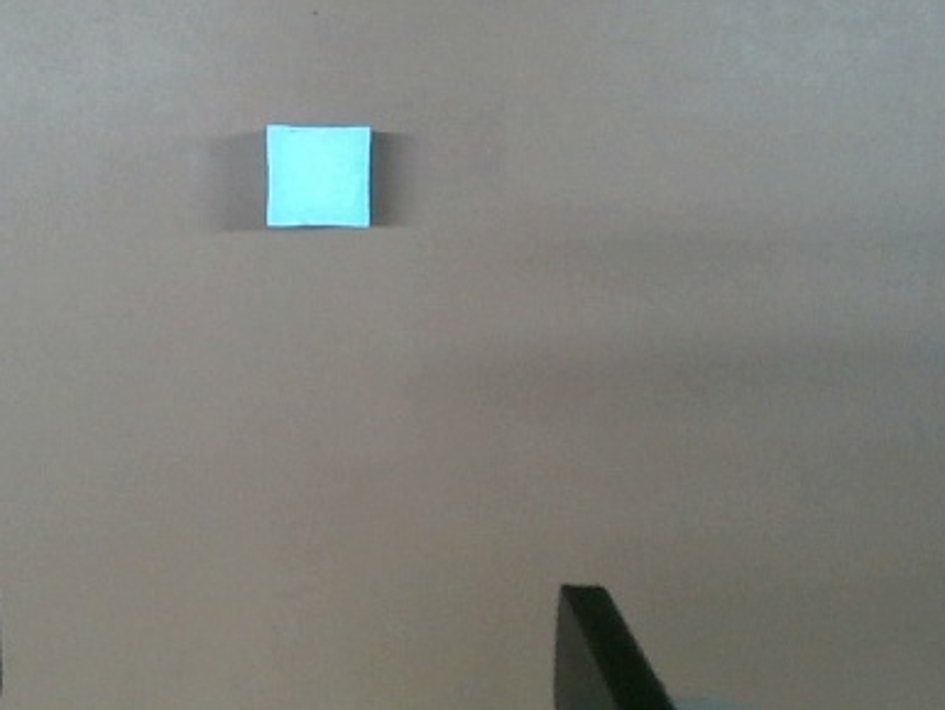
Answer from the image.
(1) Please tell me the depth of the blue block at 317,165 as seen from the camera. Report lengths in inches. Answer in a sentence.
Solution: The distance from the camera to the blue block at 317,165 is 22.0 in.
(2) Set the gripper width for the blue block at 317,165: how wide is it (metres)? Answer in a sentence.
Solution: From the image, the width of the blue block at 317,165 is estimated at 0.059 m.
